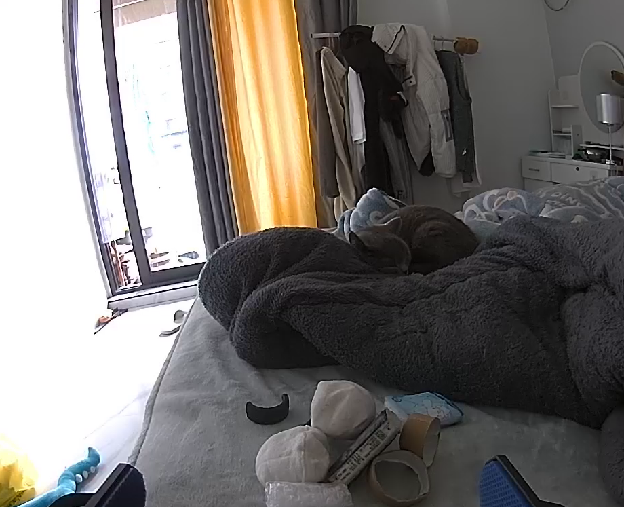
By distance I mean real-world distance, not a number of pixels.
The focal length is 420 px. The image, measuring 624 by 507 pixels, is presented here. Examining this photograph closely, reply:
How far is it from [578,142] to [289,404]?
2523mm

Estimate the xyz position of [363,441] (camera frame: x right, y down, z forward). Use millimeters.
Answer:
(41, 147, 305)

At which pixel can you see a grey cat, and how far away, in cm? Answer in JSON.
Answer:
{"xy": [414, 238], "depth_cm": 74.5}

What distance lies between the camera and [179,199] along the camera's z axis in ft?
8.21

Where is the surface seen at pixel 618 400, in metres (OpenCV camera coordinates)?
(0.297, 0.123, 0.304)

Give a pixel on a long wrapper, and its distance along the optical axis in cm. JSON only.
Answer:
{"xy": [365, 448], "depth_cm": 30.1}

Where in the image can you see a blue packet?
(424, 408)

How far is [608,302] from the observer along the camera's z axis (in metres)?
0.34

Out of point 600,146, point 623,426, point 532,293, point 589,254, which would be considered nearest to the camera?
point 623,426

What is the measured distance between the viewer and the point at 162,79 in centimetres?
229.2

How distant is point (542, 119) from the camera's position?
92.52 inches

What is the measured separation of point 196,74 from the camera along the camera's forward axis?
1970mm

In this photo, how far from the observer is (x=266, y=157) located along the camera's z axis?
2.11m

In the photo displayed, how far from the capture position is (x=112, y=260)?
2.47 meters

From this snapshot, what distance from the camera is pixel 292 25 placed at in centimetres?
201.9

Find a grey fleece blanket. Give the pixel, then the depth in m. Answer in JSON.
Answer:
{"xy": [482, 320], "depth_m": 0.457}

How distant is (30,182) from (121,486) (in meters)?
2.08

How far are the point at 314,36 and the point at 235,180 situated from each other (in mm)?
890

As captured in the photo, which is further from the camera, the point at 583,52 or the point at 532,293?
the point at 583,52

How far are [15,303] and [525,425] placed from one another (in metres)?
1.76

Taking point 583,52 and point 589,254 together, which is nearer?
point 589,254
